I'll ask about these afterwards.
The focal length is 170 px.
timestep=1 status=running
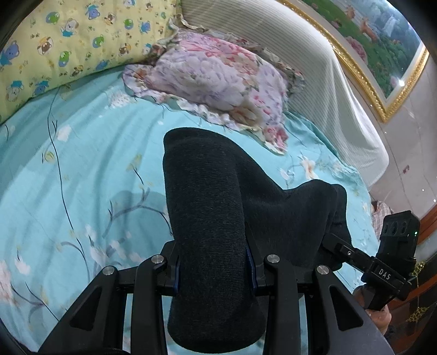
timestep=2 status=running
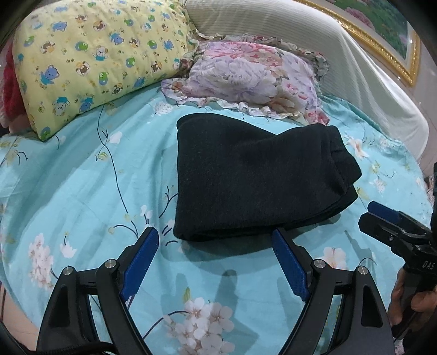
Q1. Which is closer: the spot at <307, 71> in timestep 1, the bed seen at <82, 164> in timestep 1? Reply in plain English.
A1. Looks like the bed seen at <82, 164> in timestep 1.

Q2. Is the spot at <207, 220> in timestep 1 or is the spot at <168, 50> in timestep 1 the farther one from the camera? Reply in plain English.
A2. I'd go with the spot at <168, 50> in timestep 1.

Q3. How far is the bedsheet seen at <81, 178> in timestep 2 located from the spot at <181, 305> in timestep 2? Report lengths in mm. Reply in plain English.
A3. approx 206 mm

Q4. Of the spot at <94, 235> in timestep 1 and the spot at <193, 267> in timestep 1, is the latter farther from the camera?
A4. Nope.

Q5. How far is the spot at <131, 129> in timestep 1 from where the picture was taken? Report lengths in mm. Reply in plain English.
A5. Roughly 241 mm.

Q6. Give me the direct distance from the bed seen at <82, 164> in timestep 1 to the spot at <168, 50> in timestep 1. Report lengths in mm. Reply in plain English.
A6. Close to 344 mm.

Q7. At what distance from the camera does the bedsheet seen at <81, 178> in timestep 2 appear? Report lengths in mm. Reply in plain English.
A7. The bedsheet seen at <81, 178> in timestep 2 sits about 182 mm away.

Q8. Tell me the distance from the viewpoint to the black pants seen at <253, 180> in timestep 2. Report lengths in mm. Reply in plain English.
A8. Approximately 156 mm.

